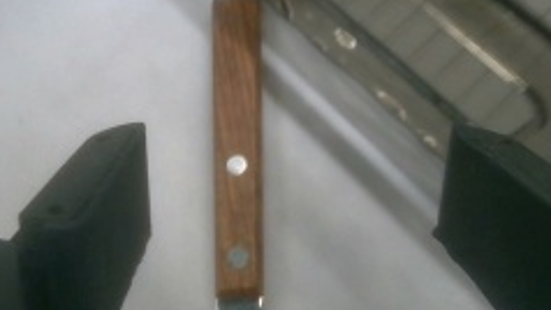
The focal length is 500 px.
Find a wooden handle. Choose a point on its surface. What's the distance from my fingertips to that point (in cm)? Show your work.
Where the fingertips would meet: at (289, 161), depth ≈ 11.2 cm
Wooden handle: at (234, 8), depth ≈ 16.8 cm
Forward = object depth - fingertip depth = 16.8 - 11.2 = 5.6 cm
Right of the fingertips ≈ -1.3 cm
Down from the fingertips ≈ -4.7 cm
Straight-line distance = sqrt(forward^2 + right^2 + down^2) = sqrt(5.6^2 + (-1.3)^2 + (-4.7)^2) = 7.4 cm
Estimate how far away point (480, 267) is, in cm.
8.7
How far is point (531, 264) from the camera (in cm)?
7.4
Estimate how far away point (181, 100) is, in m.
0.170
